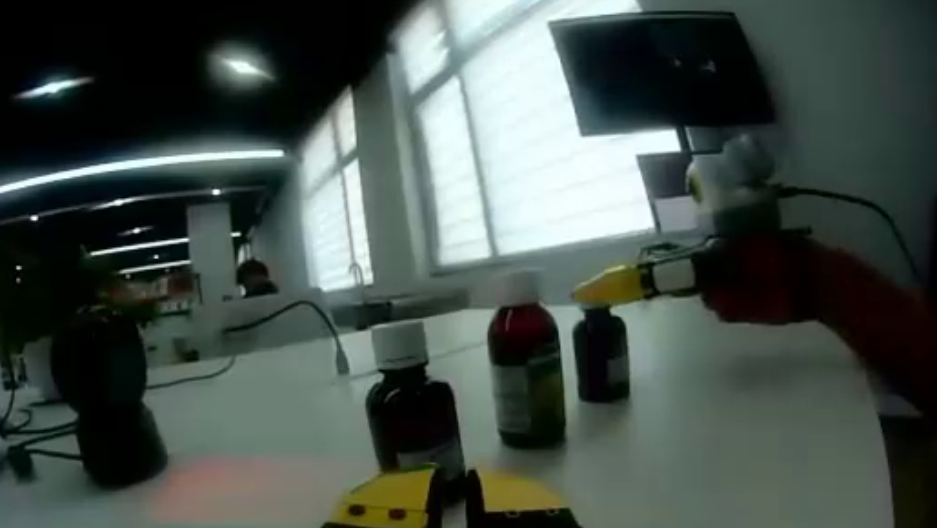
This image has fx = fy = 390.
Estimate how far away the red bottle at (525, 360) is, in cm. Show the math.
Real span ≈ 4.6 cm
Endpoints: (491, 364), (561, 356)
Span in pixels = √((561 - 491)² + (364 - 356)²) = 70 px
Distance from the camera = focal length × real span / span in pixels = 390 × 4.6 / 70 = 25.6 cm
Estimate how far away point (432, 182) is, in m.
2.23
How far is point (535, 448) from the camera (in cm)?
23.2
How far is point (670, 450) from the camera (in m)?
0.18
